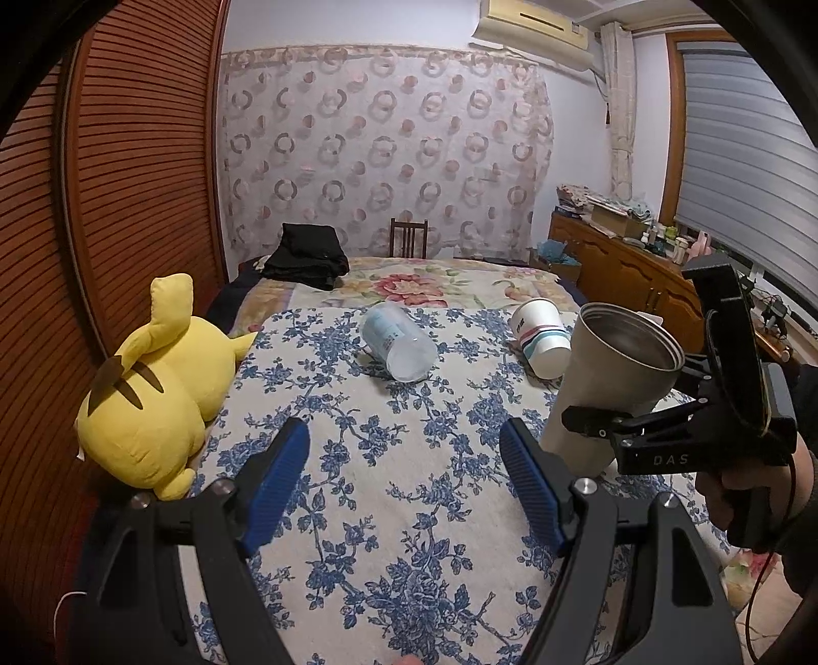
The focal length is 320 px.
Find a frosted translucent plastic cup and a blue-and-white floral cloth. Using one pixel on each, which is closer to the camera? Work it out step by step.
Frosted translucent plastic cup: at (396, 339), depth: about 30.7 cm
Blue-and-white floral cloth: at (388, 512), depth: about 20.3 cm
Compare the depths: 20.3 < 30.7
Closer: blue-and-white floral cloth
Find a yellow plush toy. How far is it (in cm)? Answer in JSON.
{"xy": [154, 388], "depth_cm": 40.4}
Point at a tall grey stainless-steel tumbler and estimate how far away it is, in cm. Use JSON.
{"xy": [607, 378], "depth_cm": 16.2}
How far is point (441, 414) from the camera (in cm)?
29.3
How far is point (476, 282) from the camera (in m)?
1.301
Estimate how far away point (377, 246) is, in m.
2.088
